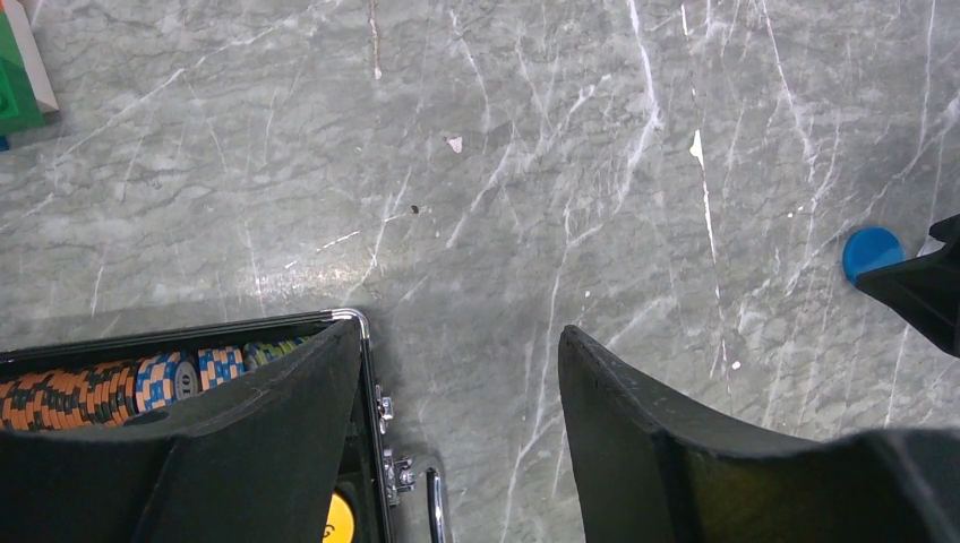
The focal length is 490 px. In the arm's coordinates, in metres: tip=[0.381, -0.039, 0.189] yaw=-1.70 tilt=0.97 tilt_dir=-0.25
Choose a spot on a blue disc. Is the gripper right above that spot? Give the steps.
Blue disc: pixel (874, 249)
Going straight down, the gripper lands at: (424, 319)
Offset right in the image ≈ 0.347 m
Offset up in the image ≈ 0.056 m
Image right, in the arm's axes = (cos(yaw), sin(yaw)) = (cos(-1.70), sin(-1.70)) = (-0.129, -0.992)
Image up, in the arm's axes = (-sin(yaw), cos(yaw)) = (0.992, -0.129)
Move = offset right × image right + offset up × image up = 0.347 × (-0.129, -0.992) + 0.056 × (0.992, -0.129) = (0.011, -0.351) m
New position = tip + move = (0.381, -0.039) + (0.011, -0.351) = (0.392, -0.390) m
Length of the move = √(0.011² + (-0.351)²) = 0.351 m
Lined up (within 0.02 m)? 0.351 ≥ 0.02, so no
